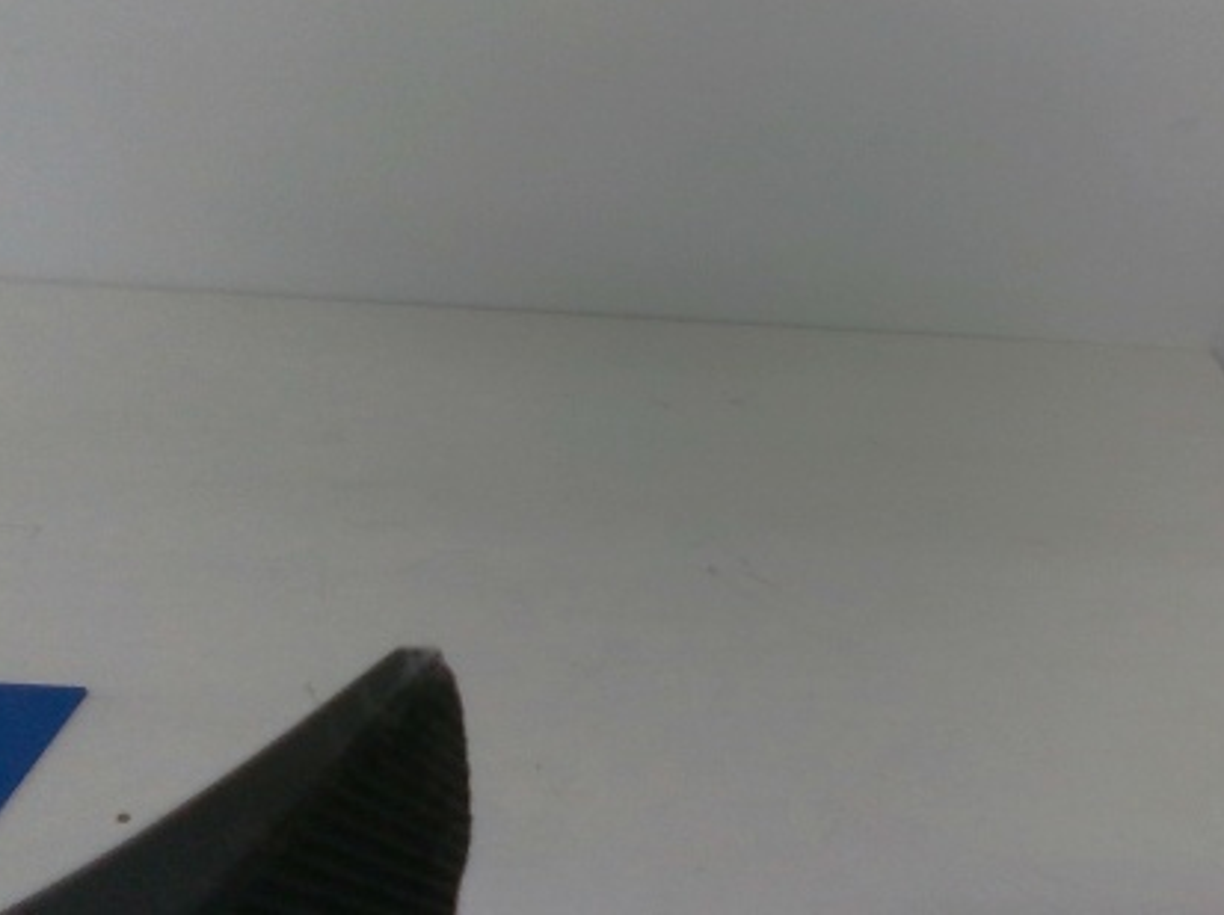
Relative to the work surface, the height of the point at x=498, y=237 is 0.037 m.
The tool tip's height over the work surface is 0.170 m.
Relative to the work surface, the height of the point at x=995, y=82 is 0.127 m.
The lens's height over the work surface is 0.248 m.
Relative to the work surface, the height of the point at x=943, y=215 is 0.062 m.
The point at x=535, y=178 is 0.068 m above the work surface.
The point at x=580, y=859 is 0.000 m above the work surface.
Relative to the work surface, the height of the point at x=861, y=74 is 0.127 m.
